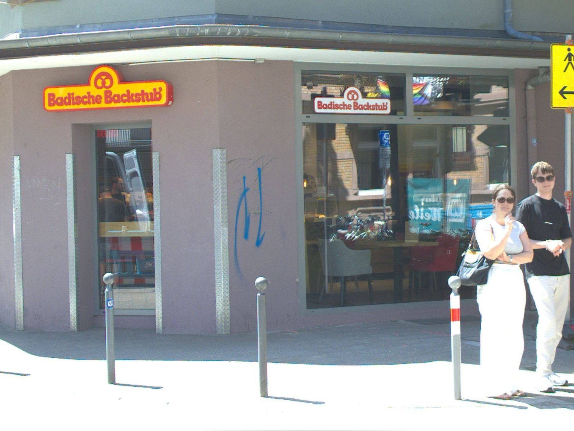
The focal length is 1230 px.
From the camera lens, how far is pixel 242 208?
13.6 m

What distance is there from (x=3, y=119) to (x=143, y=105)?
5213 mm

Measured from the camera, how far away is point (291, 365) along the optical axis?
11391mm

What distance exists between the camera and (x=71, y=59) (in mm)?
12997

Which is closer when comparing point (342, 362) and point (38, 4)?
point (342, 362)

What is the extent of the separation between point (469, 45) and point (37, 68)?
5.22m

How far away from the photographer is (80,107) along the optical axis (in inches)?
553

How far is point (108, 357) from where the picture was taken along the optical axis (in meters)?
12.4

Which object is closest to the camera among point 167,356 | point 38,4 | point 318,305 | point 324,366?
point 324,366

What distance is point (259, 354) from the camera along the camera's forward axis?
39.5 feet

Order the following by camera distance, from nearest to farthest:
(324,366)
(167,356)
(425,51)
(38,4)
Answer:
(324,366), (167,356), (425,51), (38,4)

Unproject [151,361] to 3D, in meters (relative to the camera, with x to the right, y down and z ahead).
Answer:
(-1.31, 1.40, 11.96)

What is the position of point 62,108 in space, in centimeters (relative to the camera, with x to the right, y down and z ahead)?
(-256, -121, 1405)

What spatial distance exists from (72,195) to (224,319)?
235 cm

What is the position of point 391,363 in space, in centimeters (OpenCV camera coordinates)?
(98, 136, 1141)

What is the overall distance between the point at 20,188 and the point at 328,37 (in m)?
4.13

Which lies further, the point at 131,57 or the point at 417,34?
the point at 417,34

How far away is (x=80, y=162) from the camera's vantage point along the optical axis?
46.3ft

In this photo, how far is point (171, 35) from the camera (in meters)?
13.8

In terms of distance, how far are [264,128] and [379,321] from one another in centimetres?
263

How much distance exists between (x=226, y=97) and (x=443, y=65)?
8.18 feet

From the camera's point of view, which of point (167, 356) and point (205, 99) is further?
point (205, 99)

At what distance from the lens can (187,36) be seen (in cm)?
1377
